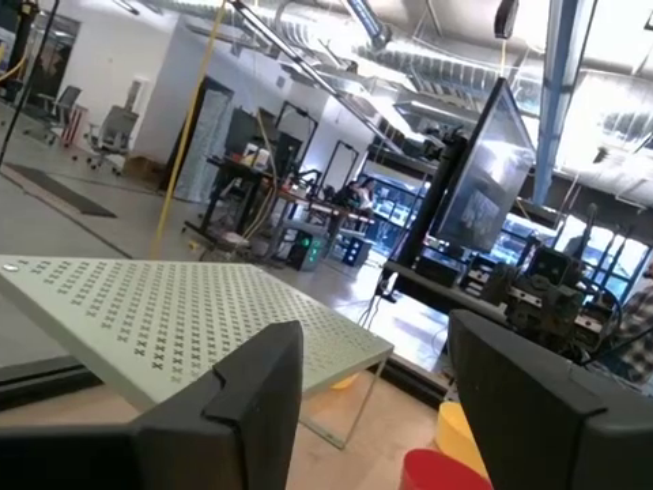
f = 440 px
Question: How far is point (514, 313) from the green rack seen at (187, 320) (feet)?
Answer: Close to 1.4 ft.

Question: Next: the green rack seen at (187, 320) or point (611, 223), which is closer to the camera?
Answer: Looks like the green rack seen at (187, 320).

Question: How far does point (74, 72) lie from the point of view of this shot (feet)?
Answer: Estimated at 16.4 ft.

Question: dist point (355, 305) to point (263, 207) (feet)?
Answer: Somewhere around 4.0 ft.

